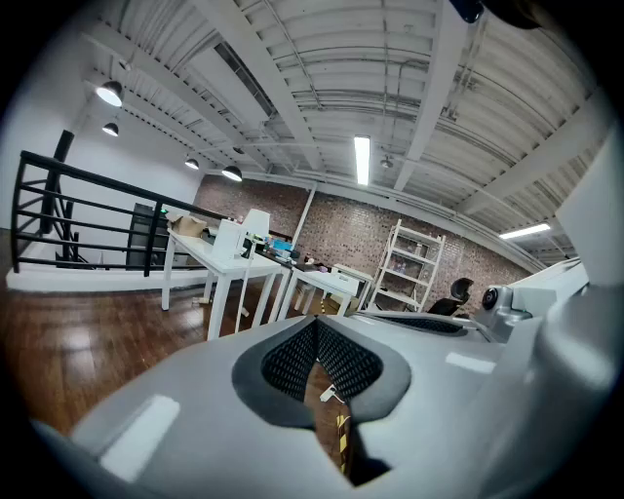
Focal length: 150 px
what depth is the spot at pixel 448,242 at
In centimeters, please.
~276.1cm
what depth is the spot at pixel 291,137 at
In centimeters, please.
~269.3cm
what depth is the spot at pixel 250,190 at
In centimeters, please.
~441.4cm
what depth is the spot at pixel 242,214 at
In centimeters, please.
~441.0cm
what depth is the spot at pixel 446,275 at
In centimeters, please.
~271.0cm
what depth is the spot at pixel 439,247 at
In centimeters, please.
~282.7cm
